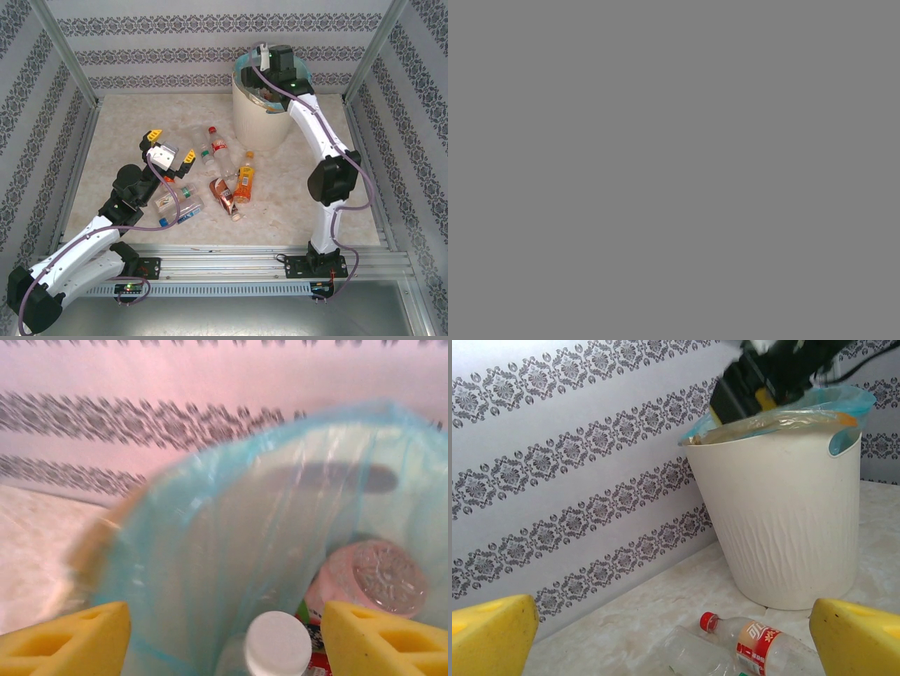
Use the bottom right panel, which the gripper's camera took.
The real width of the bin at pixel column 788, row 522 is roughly 21.5 cm.
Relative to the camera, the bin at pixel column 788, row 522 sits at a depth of 36.4 cm.
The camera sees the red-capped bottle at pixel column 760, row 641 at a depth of 35.0 cm.
